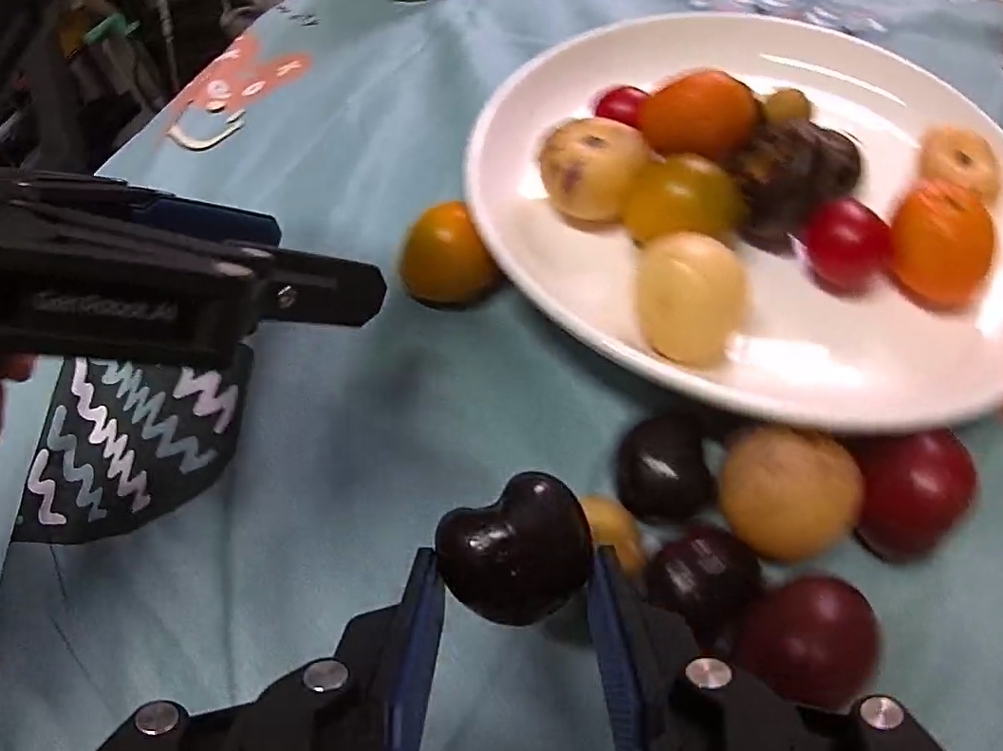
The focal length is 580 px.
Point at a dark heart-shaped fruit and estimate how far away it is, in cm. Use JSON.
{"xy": [513, 558], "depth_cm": 10.8}
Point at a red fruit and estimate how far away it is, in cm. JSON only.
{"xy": [808, 638], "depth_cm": 11.6}
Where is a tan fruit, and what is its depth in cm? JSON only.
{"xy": [792, 488], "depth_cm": 13.2}
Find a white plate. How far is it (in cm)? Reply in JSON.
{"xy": [877, 360], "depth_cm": 17.0}
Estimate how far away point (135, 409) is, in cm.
22.9
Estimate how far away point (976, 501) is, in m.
0.148
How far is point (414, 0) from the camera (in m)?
0.407
